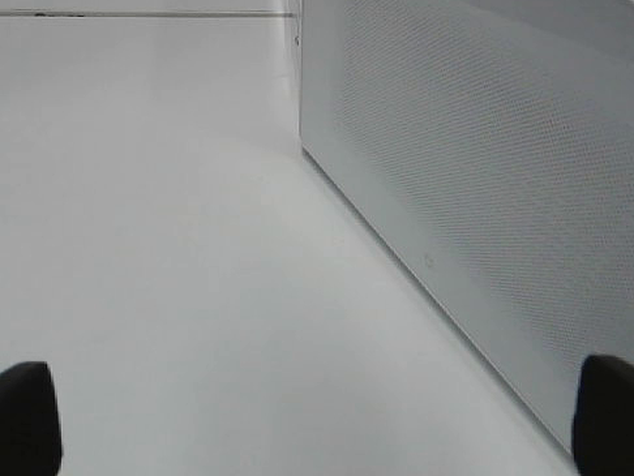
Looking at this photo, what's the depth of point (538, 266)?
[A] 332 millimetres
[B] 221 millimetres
A
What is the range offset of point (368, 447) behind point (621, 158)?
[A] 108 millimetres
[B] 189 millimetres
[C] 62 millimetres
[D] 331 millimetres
A
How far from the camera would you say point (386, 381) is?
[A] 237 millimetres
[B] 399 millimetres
B
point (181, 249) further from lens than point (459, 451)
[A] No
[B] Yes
B
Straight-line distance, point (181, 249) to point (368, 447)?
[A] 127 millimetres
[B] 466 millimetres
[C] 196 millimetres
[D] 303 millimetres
C
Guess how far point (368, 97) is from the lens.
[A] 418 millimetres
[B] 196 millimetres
A
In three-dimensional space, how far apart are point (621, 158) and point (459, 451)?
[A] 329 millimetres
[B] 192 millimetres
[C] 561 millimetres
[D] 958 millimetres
B
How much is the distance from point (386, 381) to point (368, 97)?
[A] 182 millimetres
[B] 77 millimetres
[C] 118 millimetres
A
